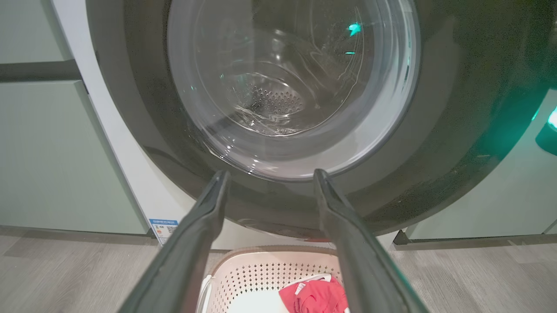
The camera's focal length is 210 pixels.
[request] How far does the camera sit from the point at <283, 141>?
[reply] about 0.394m
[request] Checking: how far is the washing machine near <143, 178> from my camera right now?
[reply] about 0.429m
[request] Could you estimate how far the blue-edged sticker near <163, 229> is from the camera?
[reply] about 0.526m
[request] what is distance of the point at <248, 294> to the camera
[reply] about 0.490m
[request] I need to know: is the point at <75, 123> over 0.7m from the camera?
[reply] no
